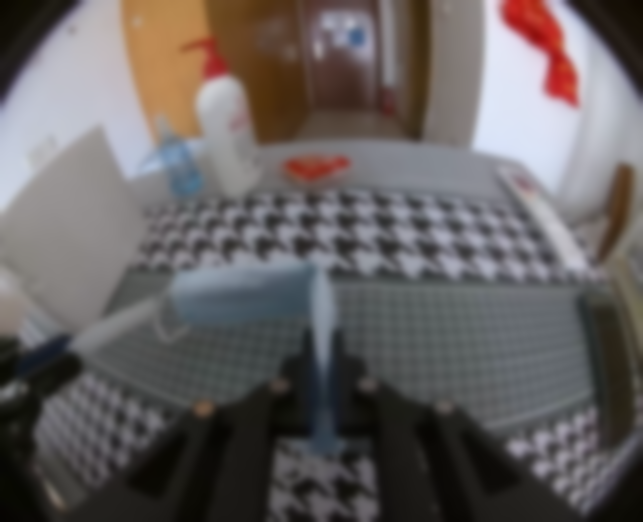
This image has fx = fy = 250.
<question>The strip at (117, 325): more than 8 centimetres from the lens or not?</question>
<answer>Yep.</answer>
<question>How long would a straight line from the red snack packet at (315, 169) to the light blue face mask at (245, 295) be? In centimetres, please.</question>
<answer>18.8</answer>
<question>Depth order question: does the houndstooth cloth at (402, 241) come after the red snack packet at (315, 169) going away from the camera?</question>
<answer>Nope.</answer>
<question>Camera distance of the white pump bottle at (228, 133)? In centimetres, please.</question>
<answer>21.2</answer>
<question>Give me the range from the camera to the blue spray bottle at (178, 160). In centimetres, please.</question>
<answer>26.9</answer>
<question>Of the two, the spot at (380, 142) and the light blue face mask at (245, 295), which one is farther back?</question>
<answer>spot at (380, 142)</answer>
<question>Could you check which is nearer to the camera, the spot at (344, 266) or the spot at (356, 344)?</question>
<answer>spot at (356, 344)</answer>
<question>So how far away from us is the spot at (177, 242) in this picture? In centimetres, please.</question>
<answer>23.8</answer>
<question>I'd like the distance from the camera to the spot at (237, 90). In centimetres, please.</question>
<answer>19.5</answer>
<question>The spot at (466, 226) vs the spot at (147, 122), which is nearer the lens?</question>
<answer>spot at (466, 226)</answer>
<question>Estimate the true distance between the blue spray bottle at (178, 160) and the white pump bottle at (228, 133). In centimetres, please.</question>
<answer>11.5</answer>
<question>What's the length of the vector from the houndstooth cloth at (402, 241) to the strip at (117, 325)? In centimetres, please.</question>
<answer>22.5</answer>
